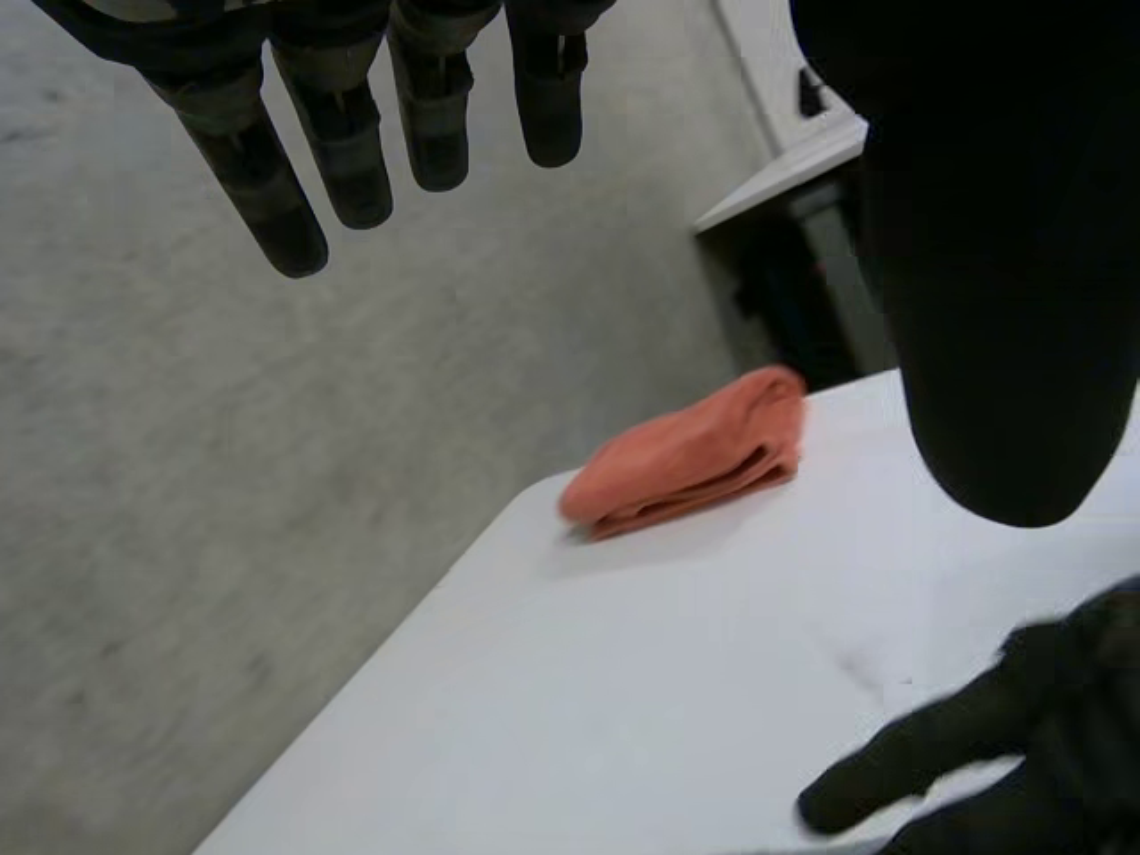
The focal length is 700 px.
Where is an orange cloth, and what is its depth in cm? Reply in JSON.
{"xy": [688, 455], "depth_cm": 59.1}
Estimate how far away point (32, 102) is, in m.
0.604
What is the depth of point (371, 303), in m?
0.849
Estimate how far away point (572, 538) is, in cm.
71.7
